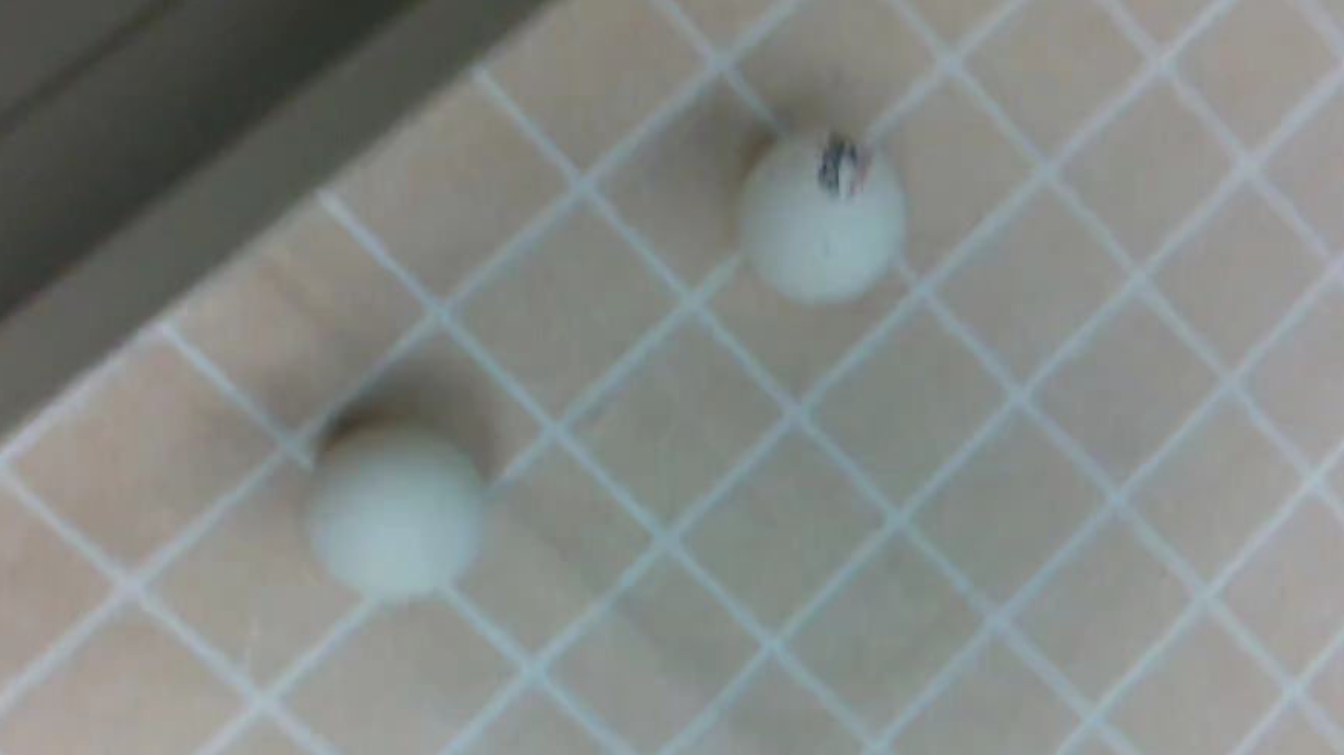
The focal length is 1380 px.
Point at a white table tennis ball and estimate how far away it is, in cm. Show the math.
Position in the image: (820, 220)
Edges: (822, 135), (822, 303)
Size in the image = 303 − 135 = 168 px
Real size ≈ 3.7 cm
Depth = focal length × real size ÷ size in the image = 1380 × 3.7 ÷ 168 = 30.4 cm
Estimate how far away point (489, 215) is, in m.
0.325
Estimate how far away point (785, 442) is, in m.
0.345
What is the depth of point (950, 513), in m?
0.357
